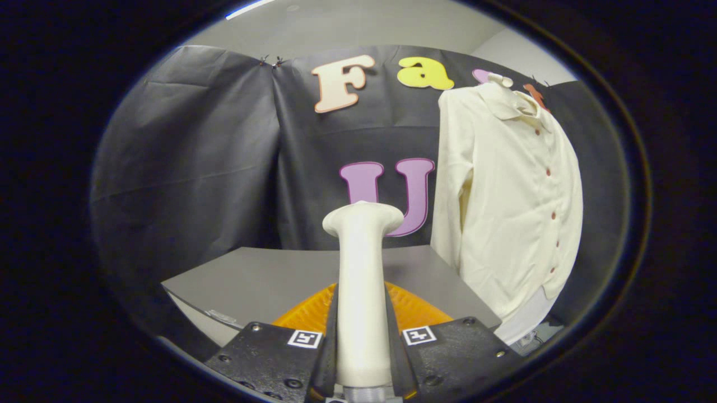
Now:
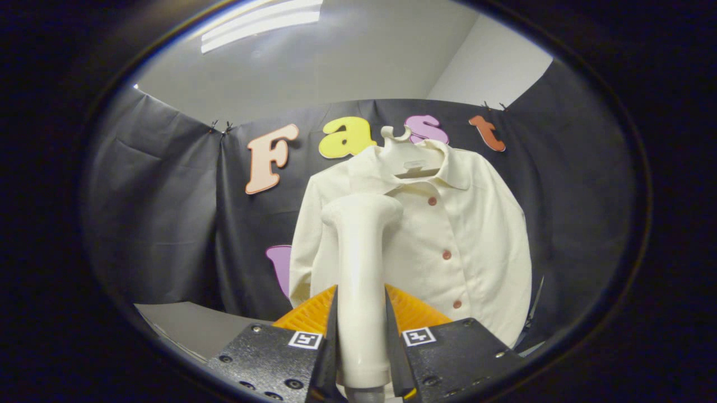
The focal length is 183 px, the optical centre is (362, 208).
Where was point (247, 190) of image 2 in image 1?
[317, 109]
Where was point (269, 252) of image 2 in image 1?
[343, 171]
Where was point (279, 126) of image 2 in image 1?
[348, 56]
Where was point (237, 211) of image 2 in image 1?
[300, 132]
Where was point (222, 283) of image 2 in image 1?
[282, 212]
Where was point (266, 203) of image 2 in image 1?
[343, 120]
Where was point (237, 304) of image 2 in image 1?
[299, 235]
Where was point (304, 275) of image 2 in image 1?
[470, 170]
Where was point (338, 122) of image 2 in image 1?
[412, 59]
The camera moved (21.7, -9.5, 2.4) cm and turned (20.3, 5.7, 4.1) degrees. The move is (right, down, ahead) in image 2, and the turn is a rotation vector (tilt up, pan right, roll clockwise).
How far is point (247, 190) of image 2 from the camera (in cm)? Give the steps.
Match in image 1: (317, 109)
Lens distortion: too large to triangulate
Depth ≈ 63.8 cm
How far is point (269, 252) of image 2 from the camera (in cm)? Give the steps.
Match in image 1: (343, 171)
Lens distortion: too large to triangulate
Depth ≈ 59.6 cm
